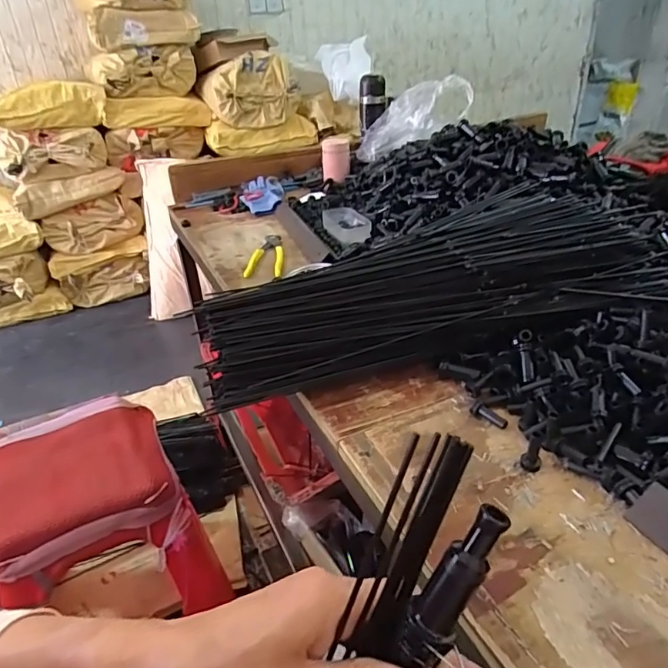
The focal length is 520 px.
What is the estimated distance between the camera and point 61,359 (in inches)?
77.61

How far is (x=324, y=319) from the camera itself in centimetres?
57.6

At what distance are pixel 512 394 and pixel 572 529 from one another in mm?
154

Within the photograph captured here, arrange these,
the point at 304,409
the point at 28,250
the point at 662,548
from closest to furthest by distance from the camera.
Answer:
the point at 662,548 → the point at 304,409 → the point at 28,250

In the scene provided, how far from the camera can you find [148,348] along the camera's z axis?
2.04 meters

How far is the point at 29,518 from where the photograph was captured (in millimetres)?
780

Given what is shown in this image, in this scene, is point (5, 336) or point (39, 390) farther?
point (5, 336)

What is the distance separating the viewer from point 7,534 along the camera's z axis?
751mm

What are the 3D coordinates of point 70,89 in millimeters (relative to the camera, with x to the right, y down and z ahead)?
(-993, -920, 1954)

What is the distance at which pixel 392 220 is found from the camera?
91.3cm

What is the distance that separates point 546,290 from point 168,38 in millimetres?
1944

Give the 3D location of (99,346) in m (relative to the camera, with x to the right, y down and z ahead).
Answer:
(-0.925, 0.050, 2.047)

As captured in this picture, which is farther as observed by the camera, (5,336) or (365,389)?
(5,336)

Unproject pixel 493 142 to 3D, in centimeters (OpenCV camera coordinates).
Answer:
(28.9, -34.7, 94.0)

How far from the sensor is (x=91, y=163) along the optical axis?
203.1 centimetres

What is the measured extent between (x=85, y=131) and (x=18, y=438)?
5.050 feet

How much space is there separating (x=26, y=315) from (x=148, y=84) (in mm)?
1057

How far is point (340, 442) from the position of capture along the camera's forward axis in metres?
0.51

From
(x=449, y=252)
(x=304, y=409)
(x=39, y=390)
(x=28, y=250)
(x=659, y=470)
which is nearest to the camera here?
(x=659, y=470)

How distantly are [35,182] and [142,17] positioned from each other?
737 mm

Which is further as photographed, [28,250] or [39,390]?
[28,250]

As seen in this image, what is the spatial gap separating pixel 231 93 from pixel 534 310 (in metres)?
1.74

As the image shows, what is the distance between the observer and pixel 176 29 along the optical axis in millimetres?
1943
